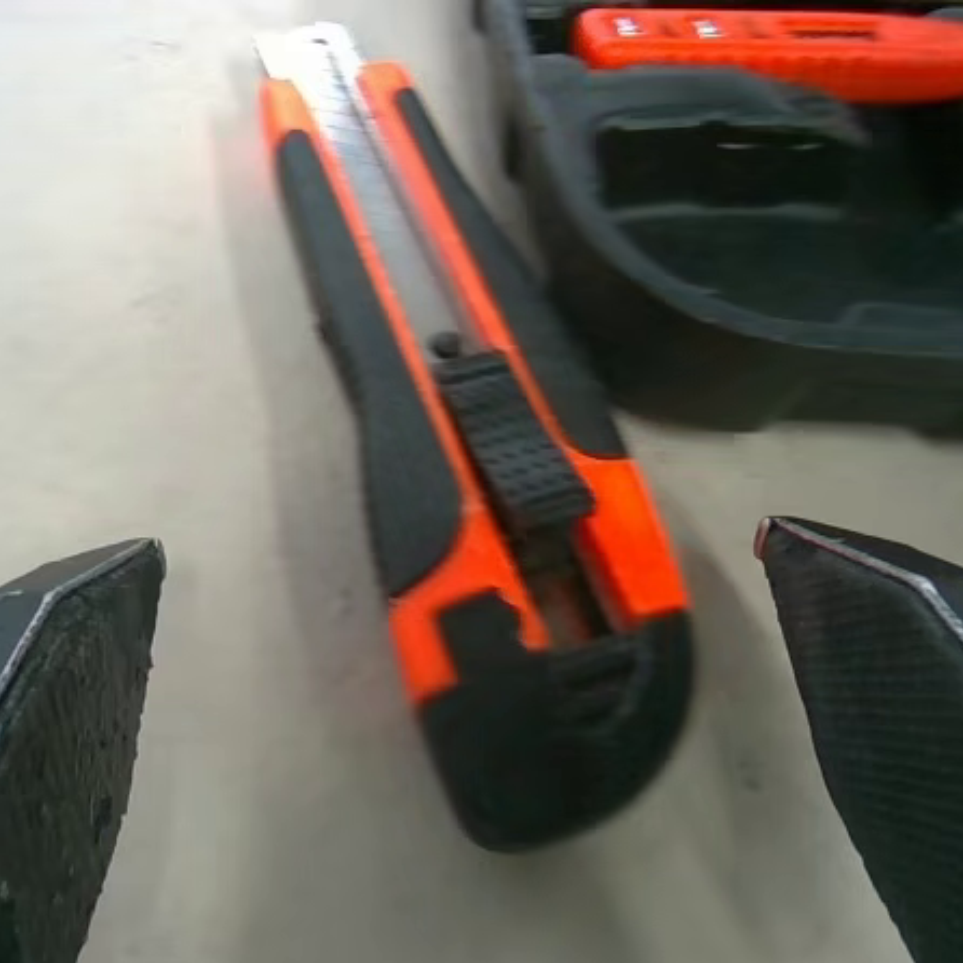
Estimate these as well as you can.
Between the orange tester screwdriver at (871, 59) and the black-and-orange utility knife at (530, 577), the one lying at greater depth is the orange tester screwdriver.
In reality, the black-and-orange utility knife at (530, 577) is 3 cm wide.
